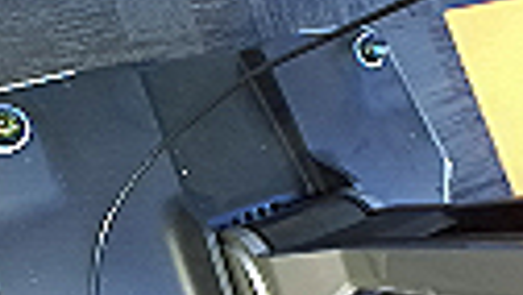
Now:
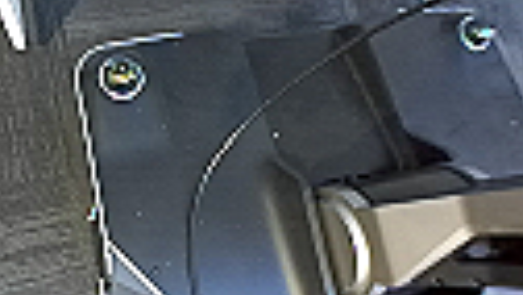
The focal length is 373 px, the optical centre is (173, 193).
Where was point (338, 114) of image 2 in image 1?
[246, 142]
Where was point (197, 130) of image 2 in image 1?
[94, 178]
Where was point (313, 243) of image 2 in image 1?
[221, 289]
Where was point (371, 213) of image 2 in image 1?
[268, 263]
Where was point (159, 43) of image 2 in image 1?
[46, 85]
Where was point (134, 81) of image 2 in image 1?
[19, 130]
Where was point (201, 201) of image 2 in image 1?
[102, 255]
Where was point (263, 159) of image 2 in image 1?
[168, 202]
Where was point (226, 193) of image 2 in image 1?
[129, 243]
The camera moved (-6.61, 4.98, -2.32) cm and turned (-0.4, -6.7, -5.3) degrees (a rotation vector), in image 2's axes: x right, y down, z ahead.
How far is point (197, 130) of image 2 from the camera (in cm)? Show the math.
Same point in image 1: (94, 178)
Lens distortion: small
Corrected for the turn = (94, 178) rotated by (0.4, 6.7, 5.3) degrees = (140, 171)
Shift in x = 140 − 197 = -57 px
Pixels from centre = 140 − 173 = -33 px
Depth = (focal length × move right − pixels from centre × move ahead) ÷ shift = (373 × (-6.61) − (-33) × (-2.32)) ÷ (-57) = (-2465.53 − 76.56) ÷ (-57) = -2542.09 ÷ (-57) = 44.6 cm
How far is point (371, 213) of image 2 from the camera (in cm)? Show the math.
Same point in image 1: (268, 263)
Lens distortion: small
Corrected for the turn = (268, 263) rotated by (0.4, 6.7, 5.3) degrees = (309, 274)
Shift in x = 309 − 371 = -62 px
Pixels from centre = 309 − 173 = 136 px
Depth = (focal length × move right − pixels from centre × move ahead) ÷ shift = (373 × (-6.61) − 136 × (-2.32)) ÷ (-62) = (-2465.53 − (-315.52)) ÷ (-62) = -2150.01 ÷ (-62) = 34.7 cm
